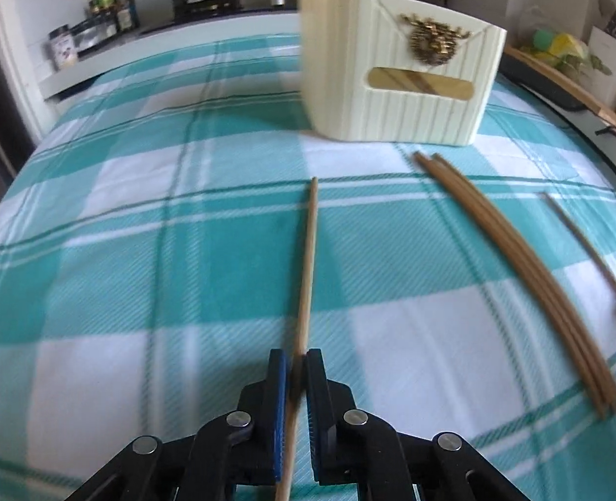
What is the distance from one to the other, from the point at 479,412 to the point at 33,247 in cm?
31.1

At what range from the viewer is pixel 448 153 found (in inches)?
9.53

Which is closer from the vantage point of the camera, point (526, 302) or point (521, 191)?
point (526, 302)

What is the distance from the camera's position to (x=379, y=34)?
0.551 ft

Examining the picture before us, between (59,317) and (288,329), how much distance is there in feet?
0.45

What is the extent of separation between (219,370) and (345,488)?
2.92 inches

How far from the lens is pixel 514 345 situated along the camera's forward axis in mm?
129

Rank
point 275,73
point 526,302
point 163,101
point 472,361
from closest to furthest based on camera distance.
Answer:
point 472,361 → point 526,302 → point 163,101 → point 275,73

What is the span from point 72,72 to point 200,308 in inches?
27.94

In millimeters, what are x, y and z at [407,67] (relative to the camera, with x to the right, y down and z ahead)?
(75, -138, 189)

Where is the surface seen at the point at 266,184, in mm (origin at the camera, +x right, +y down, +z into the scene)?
(-28, -45, 202)

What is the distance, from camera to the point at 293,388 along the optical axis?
11.6 cm

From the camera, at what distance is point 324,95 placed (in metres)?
0.22

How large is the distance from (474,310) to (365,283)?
0.205 ft

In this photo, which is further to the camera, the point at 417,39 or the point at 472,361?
the point at 417,39

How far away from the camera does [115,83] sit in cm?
41.7

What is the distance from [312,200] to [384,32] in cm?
13.4

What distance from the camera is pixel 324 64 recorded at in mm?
197

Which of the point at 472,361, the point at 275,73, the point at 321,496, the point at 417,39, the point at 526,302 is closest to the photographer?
the point at 321,496

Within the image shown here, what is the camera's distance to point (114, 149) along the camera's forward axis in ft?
0.81

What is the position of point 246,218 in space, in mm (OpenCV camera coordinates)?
(-37, -20, 180)

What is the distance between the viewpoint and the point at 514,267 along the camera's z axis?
0.530 feet
